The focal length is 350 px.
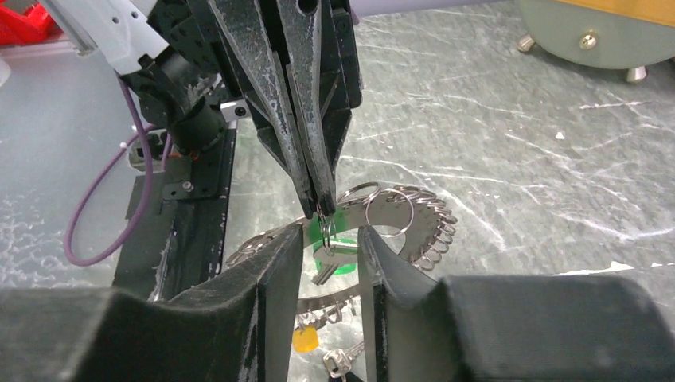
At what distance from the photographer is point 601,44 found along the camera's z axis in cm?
45.9

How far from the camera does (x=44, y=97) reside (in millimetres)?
562

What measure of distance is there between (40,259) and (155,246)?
5.46 inches

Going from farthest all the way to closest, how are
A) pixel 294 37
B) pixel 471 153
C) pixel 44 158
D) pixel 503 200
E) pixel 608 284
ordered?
pixel 44 158 > pixel 471 153 > pixel 503 200 > pixel 294 37 > pixel 608 284

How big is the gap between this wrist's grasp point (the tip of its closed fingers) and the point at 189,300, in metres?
0.084

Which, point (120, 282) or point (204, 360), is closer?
point (204, 360)

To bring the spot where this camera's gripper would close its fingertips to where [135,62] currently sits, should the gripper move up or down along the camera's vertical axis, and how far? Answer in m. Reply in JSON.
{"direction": "up", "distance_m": 0.143}

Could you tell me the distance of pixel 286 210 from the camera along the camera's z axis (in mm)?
417

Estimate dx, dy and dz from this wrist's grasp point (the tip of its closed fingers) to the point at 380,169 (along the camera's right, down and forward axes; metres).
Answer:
(0.053, -0.043, 0.290)

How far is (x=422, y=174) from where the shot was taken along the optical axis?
43.1 cm

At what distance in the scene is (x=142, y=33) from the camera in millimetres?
333

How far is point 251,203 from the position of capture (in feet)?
1.397

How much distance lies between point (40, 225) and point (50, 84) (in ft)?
0.974

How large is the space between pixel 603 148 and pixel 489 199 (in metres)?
0.173

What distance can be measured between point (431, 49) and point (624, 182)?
332mm

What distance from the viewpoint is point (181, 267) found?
38.2 cm

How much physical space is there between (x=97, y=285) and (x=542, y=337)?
1.509 feet

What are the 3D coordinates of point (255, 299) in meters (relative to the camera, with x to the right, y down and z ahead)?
(-0.019, 0.024, 0.074)

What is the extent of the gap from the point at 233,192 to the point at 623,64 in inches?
21.58

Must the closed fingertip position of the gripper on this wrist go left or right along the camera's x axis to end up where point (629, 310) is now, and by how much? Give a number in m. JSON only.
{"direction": "right", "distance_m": 0.032}

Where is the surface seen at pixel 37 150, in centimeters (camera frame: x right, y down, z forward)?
(-44.5, -5.6, 49.7)

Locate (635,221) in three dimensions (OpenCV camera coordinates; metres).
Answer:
(0.324, 0.036, 0.378)

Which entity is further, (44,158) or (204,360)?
(44,158)

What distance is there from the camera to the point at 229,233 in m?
0.406

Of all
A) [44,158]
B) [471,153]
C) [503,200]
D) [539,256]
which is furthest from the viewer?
[44,158]

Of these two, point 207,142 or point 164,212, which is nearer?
point 164,212

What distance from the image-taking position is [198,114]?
16.67 inches
